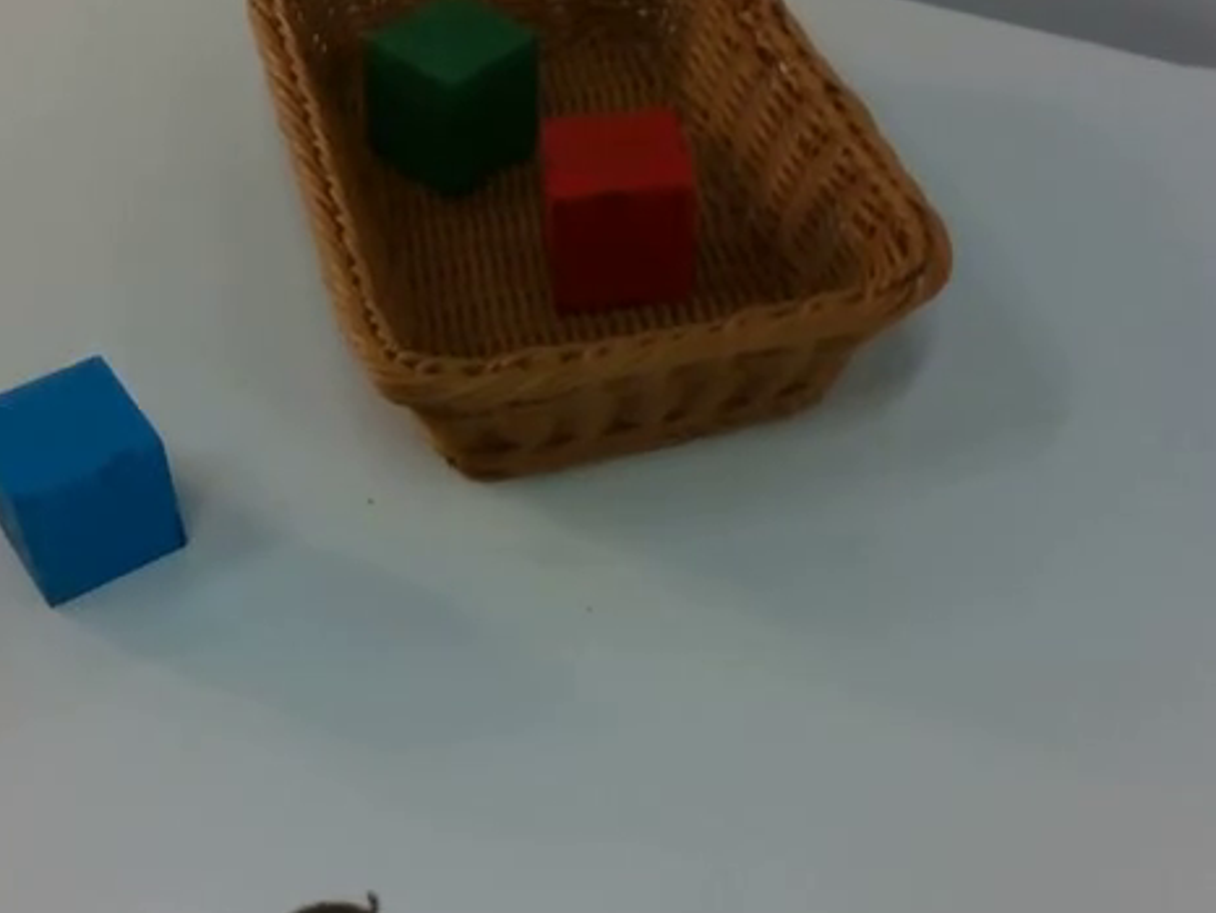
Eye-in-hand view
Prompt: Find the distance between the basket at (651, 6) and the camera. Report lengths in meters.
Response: About 0.682 m from the camera.

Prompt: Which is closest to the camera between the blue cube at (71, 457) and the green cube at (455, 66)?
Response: The blue cube is in front.

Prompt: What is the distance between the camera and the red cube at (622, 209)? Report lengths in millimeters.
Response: Looks like 543 mm.

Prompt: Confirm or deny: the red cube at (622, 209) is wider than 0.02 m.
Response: Yes.

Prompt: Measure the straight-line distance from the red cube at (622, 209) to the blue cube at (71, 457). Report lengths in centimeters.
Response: Roughly 20.4 cm in a straight line.

